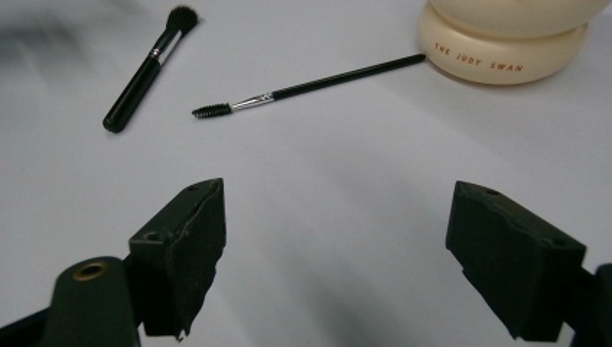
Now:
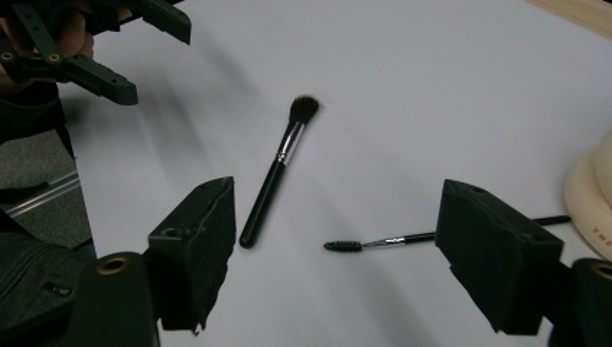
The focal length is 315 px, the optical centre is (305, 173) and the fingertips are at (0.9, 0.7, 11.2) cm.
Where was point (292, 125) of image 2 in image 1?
[169, 29]
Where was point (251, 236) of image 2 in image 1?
[117, 118]
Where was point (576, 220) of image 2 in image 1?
[430, 55]
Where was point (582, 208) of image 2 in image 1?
[431, 37]
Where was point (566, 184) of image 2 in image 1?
[420, 30]
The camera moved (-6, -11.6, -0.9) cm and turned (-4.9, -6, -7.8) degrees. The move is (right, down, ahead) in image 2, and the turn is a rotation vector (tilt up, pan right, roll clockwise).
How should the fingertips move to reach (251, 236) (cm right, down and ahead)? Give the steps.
Match in image 1: (117, 118)
Lens distortion: small
Without the rotation = (117, 118) rotated by (4.9, 6, 7.8) degrees = (166, 71)
Parallax in y = 71 − 236 = -165 px
Pixels from centre = 71 − 173 = -102 px
Depth = (focal length × move down − pixels from centre × move ahead) / parallax = (315 × (-11.6) − (-102) × (-0.9)) / (-165) = (-3654 − 91.8) / (-165) = -3745.8 / (-165) = 22.7 cm
Right of the camera = (x − centre x) × depth / focal length = (251 − 305) × 22.7 / 315 = -3.9 cm
Down from the camera = (y − centre y) × depth / focal length = (236 − 173) × 22.7 / 315 = 4.5 cm
Offset = (right, down, depth) − fingertips = (-3.9, 4.5, 22.7) − (0.9, 0.7, 11.2) = (-4.8, 3.8, 11.5) cm
Is that point where the fingertips would close? no
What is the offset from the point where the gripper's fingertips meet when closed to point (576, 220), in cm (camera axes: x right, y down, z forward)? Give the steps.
Match in image 1: (430, 55)
Lens distortion: small
Without the rotation = (430, 55) rotated by (4.9, 6, 7.8) degrees = (494, 38)
Parallax in y = 38 − 220 = -182 px
Pixels from centre = 38 − 173 = -135 px
Depth = (focal length × move down − pixels from centre × move ahead) / parallax = (315 × (-11.6) − (-135) × (-0.9)) / (-182) = (-3654 − 121.5) / (-182) = -3775.5 / (-182) = 20.7 cm
Right of the camera ≈ 18.0 cm
Down from the camera ≈ 3.1 cm
Offset = (right, down, depth) − fingertips = (18.0, 3.1, 20.7) − (0.9, 0.7, 11.2) = (17.1, 2.4, 9.5) cm
Is that point where the fingertips would close? no
